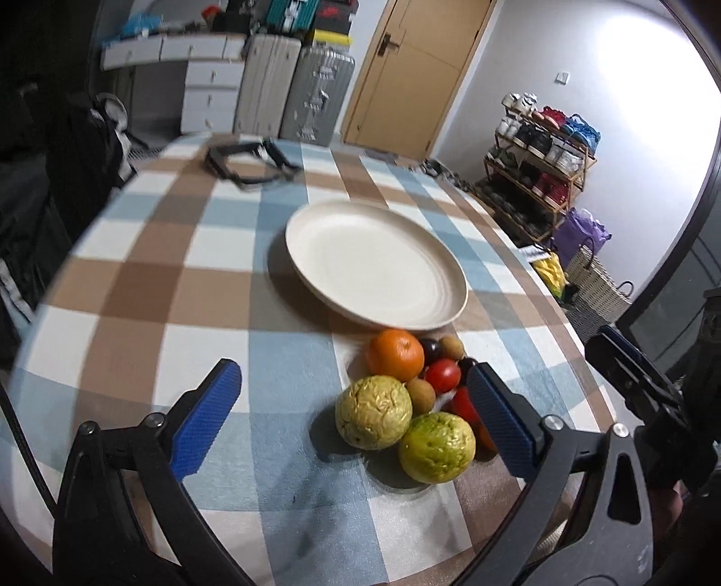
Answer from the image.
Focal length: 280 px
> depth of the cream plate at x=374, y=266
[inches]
Somewhere near 11.6in.
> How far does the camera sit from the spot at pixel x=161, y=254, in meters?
Depth: 0.215m.
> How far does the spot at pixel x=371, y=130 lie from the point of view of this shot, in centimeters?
The spot at pixel x=371, y=130 sits about 218.4cm away.
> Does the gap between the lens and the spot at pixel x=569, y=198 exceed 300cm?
No
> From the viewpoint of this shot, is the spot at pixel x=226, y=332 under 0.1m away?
No
